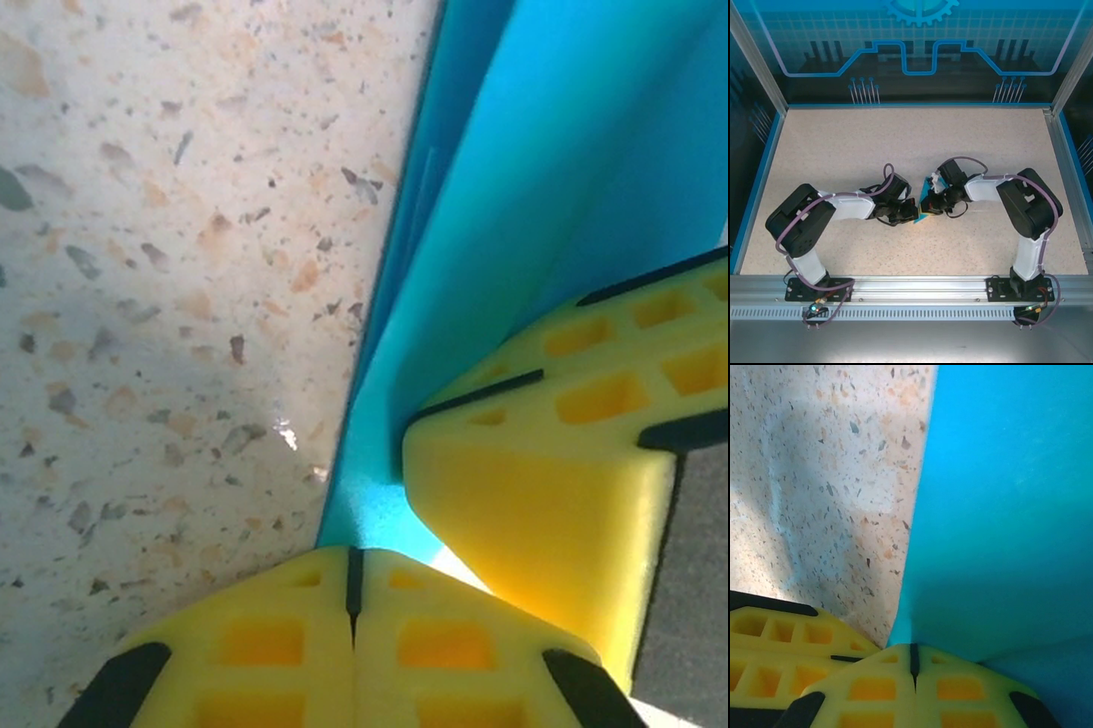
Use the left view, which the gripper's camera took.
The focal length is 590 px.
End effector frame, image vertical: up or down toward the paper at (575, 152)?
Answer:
The answer is up.
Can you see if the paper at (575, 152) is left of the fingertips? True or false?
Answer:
false
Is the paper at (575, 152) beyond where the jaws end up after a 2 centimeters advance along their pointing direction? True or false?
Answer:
true
